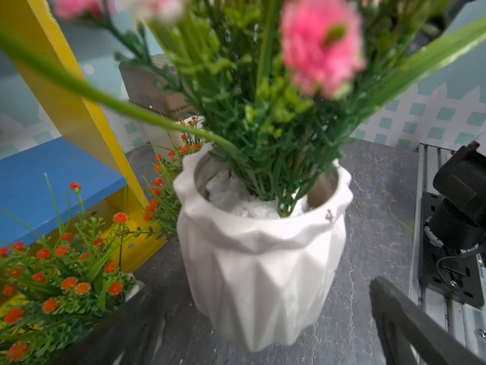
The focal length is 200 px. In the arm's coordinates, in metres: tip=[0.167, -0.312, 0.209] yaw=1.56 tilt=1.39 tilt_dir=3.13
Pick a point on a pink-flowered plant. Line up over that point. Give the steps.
Pink-flowered plant: at (261, 269)
Where the gripper would land: (266, 292)
Gap right in the image ≈ -0.001 m
Gap up in the image ≈ -0.006 m (measured in the arm's xy plane; from this camera angle, the point appears above the landing spot)
Image right, in the arm's axes = (cos(yaw), sin(yaw)) = (cos(1.56), sin(1.56)) = (0.011, 1.000)
Image up, in the arm's axes = (-sin(yaw), cos(yaw)) = (-1.000, 0.011)
Move = gap right * image right + gap up * image up = -0.001 * (0.011, 1.000) + (-0.006) * (-1.000, 0.011) = (0.006, -0.001) m
New position = tip + move = (0.167, -0.312) + (0.006, -0.001) = (0.173, -0.313) m
Distance to move = sqrt(0.006^2 + (-0.001)^2) = 0.006 m
Lined up to begin with (within 0.02 m)? 0.006 < 0.02, so yes
